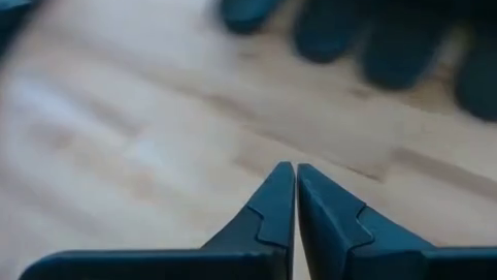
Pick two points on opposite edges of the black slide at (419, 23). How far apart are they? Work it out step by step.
Real span ≈ 8.1 cm
Edge pixels: (379, 1), (444, 37)
Apparent span = √((444 − 379)² + (37 − 1)²) = 74 px
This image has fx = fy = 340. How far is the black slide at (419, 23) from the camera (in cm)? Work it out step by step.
Depth = focal length × real span / apparent span = 340 × 8.1 / 74 = 37.2 cm
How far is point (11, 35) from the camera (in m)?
0.508
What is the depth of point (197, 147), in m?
0.389
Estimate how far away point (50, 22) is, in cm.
50.0
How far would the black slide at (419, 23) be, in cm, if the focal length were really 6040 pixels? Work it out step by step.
Depth = focal length × real span / apparent span = 6040 × 8.1 / 74 = 661.1 cm
